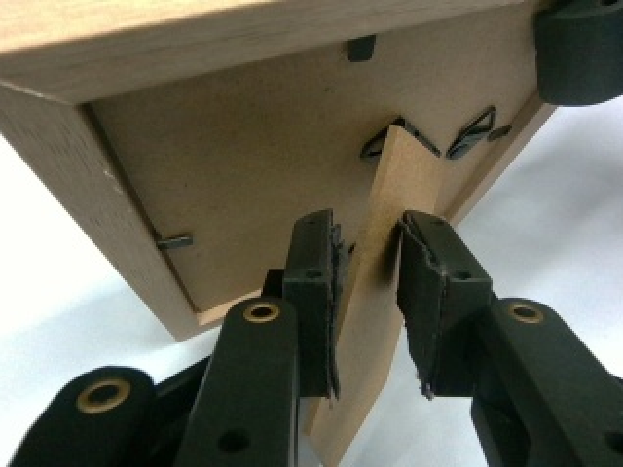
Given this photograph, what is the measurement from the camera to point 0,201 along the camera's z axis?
0.19 metres

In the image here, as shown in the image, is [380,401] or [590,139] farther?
[590,139]

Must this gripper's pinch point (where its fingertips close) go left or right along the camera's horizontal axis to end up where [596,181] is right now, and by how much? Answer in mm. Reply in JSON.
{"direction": "right", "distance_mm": 122}

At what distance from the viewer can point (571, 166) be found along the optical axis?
0.661ft

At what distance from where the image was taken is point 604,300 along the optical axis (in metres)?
0.16

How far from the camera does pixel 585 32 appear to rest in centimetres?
7.7

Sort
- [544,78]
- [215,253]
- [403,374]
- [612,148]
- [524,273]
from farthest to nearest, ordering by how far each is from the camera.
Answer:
[612,148], [524,273], [403,374], [215,253], [544,78]

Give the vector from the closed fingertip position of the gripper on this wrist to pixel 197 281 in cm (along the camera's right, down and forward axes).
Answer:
(-4.8, 0.7, 1.5)

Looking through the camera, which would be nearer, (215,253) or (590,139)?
(215,253)

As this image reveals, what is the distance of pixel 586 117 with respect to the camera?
226mm

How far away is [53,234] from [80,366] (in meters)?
0.06

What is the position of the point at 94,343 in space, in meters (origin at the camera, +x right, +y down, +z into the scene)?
(-0.075, 0.038, 0.149)

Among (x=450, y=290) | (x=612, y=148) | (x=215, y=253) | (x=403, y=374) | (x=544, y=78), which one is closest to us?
(x=450, y=290)

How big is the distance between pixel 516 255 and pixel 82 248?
0.578 feet

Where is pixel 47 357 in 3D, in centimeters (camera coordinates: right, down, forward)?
(-8.9, 4.2, 14.6)

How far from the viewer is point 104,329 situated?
15.1cm

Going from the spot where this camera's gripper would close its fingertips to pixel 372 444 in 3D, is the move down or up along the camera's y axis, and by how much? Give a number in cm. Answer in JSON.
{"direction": "down", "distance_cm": 5.7}

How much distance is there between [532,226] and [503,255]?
23mm

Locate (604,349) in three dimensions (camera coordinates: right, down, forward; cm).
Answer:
(10.4, 4.1, 14.4)

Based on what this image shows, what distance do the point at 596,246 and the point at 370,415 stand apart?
120mm

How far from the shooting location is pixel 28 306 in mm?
158

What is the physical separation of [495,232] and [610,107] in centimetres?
12.7

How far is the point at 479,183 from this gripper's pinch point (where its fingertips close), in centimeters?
6.8

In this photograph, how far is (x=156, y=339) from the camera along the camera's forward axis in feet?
0.49

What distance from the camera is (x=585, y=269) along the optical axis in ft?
0.54

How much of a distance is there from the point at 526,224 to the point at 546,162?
1.79 inches

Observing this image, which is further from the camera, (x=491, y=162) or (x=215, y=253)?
(x=491, y=162)
